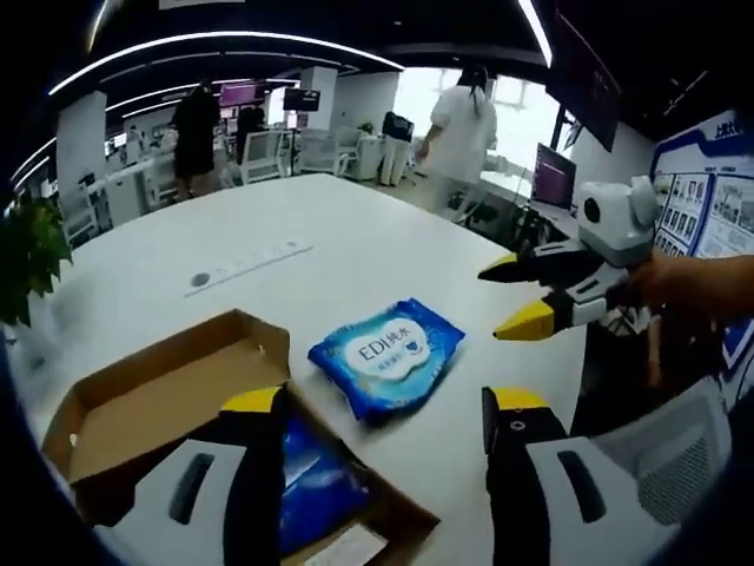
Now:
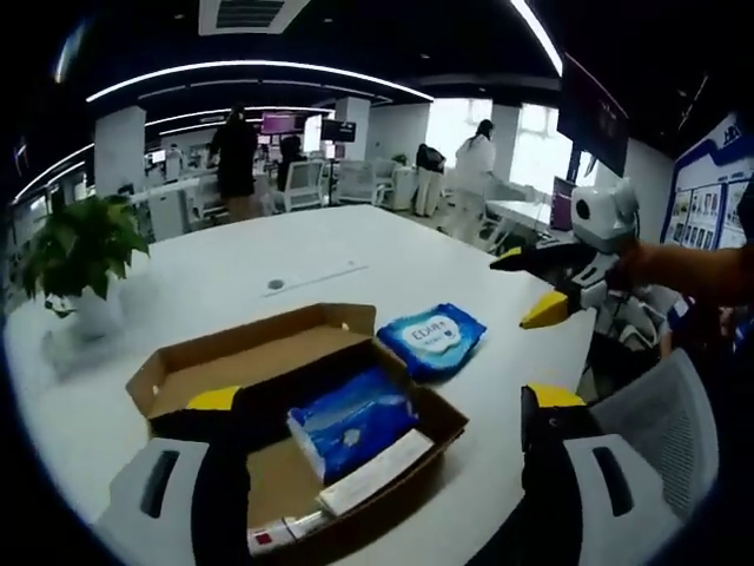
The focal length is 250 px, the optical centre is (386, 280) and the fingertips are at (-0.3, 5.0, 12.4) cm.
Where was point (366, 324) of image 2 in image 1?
[281, 355]
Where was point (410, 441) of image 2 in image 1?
[356, 539]
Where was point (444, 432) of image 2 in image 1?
[407, 522]
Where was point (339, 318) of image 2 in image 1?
[256, 336]
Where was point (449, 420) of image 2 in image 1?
[410, 515]
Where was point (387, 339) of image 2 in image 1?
[323, 364]
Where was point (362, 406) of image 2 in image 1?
[285, 486]
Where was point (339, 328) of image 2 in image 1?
[257, 350]
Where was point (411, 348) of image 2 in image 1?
[358, 377]
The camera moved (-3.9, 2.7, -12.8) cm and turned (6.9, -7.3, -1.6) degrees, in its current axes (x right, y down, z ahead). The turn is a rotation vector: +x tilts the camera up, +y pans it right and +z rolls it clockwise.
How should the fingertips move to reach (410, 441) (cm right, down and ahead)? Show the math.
Same point in image 1: (356, 539)
Lens distortion: too large to triangulate
Depth ≈ 20.4 cm
Right of the camera ≈ 2.3 cm
Down from the camera ≈ 15.5 cm
From the fingertips = (right, down, depth) − fingertips = (2.3, 15.5, 20.4) − (-0.3, 5.0, 12.4) = (2.6, 10.5, 8.0) cm
Would the fingertips close on that exact spot? no
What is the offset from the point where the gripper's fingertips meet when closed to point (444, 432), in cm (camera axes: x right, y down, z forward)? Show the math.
Same point in image 1: (407, 522)
Lens distortion: too large to triangulate
Depth ≈ 22.4 cm
Right of the camera ≈ 6.2 cm
Down from the camera ≈ 16.0 cm
From the fingertips = (right, down, depth) − fingertips = (6.2, 16.0, 22.4) − (-0.3, 5.0, 12.4) = (6.5, 11.0, 10.0) cm
Would the fingertips close on that exact spot? no
